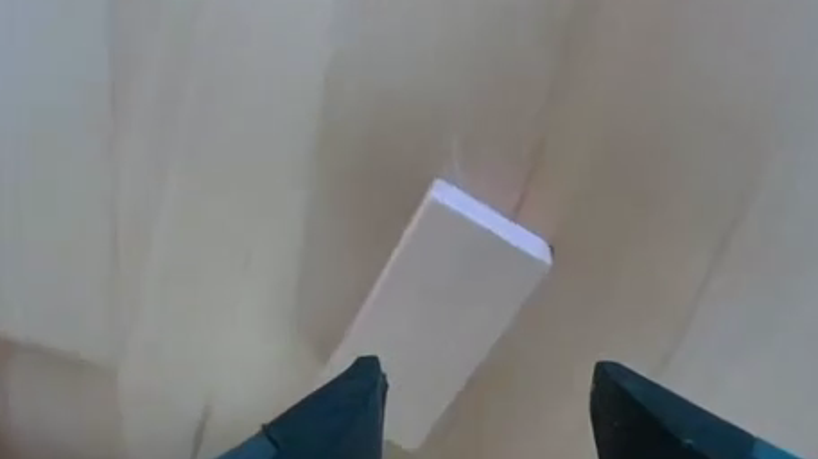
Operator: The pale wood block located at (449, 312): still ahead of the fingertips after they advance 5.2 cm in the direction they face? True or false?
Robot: false
